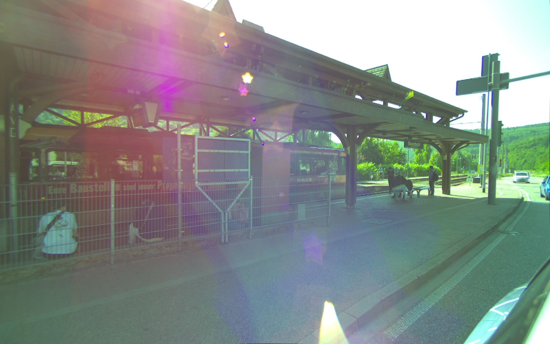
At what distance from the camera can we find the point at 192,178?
508 cm

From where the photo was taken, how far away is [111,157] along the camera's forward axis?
1477 cm

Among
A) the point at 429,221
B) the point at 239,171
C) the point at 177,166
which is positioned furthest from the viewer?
the point at 429,221

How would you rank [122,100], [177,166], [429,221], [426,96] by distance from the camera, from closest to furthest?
[177,166]
[122,100]
[429,221]
[426,96]

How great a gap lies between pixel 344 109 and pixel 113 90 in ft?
18.0

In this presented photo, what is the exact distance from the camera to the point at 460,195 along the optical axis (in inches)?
640

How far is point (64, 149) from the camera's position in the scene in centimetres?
1143

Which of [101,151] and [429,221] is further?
[101,151]

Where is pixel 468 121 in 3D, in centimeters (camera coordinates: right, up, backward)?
(2551, 584, -3672)

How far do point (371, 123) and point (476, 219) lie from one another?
4318 millimetres

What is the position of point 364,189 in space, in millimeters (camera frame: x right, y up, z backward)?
(7319, -1610, -22394)

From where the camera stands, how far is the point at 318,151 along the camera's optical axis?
21.7 m

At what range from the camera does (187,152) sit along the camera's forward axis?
16.6 ft

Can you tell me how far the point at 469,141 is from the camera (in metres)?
18.1

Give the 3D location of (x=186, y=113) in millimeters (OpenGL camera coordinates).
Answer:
(-2448, 1548, -8211)

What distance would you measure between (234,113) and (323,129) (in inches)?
185

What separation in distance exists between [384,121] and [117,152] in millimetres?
11199

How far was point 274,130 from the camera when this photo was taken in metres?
25.8

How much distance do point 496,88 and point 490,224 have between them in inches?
317

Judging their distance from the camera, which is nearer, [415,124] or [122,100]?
[122,100]

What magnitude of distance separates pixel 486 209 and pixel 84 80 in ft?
41.6

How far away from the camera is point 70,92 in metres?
5.32

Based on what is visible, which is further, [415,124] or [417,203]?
[417,203]
